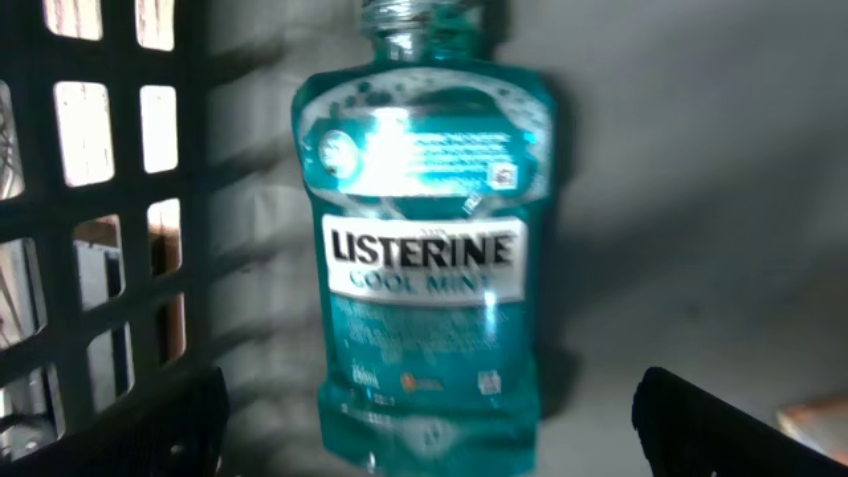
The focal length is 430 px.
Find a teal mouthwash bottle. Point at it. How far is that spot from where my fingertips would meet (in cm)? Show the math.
Where the fingertips would meet: pixel (422, 391), depth ≈ 9.5 cm
Teal mouthwash bottle: pixel (425, 125), depth ≈ 10.5 cm
Forward = object depth - fingertip depth = 10.5 - 9.5 = 1.0 cm
Right of the fingertips ≈ 0.1 cm
Down from the fingertips ≈ -6.2 cm
Total distance = √(forward² + right² + down²) = √(1.0² + 0.1² + (-6.2)²) = 6.3 cm
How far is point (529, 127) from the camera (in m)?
0.11
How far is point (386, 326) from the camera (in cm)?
12.5
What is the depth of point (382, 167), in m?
0.11
